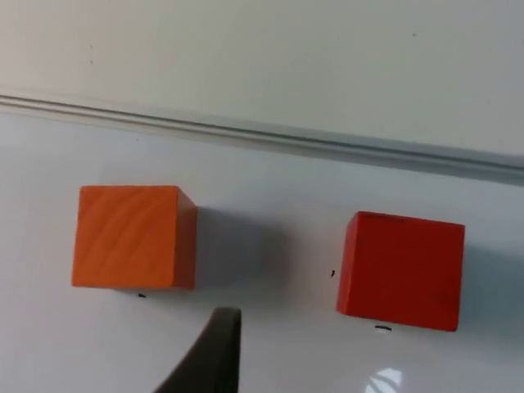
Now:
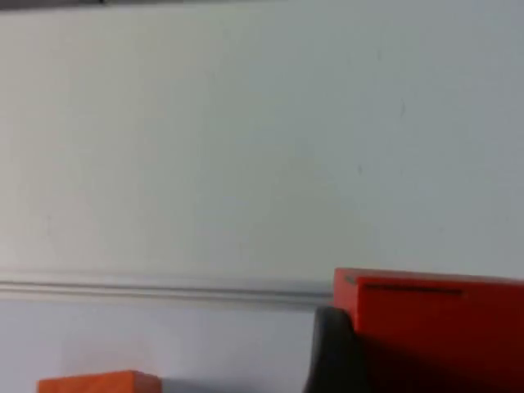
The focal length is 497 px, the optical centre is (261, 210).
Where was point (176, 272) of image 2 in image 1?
[213, 109]
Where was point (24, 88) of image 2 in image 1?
out of view
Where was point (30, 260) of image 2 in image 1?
[66, 82]
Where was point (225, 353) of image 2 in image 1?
[256, 190]
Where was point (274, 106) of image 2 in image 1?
out of view
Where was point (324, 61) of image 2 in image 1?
out of view
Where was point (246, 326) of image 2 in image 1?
[278, 167]
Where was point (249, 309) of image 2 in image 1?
[282, 152]
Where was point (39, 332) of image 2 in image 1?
[75, 152]
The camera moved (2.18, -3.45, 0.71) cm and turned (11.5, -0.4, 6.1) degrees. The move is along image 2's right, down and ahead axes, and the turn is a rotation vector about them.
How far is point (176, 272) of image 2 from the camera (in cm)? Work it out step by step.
Same point in image 1: (213, 109)
Lens distortion: small
Without the rotation = (213, 109) rotated by (-11.5, 0.4, -6.1) degrees = (212, 215)
Disparity in y = 215 - 272 = -57 px
Pixels from centre = 215 - 210 = 5 px
Depth = (focal length * move down - pixels from centre * move ahead) / disparity = (497 * (-3.45) - 5 * 0.71) / (-57) = (-1714.65 - 3.55) / (-57) = -1718.2 / (-57) = 30.1 cm
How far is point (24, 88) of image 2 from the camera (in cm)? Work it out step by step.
Same point in image 1: out of view, so can't triangulate
Estimated depth: about 36.2 cm
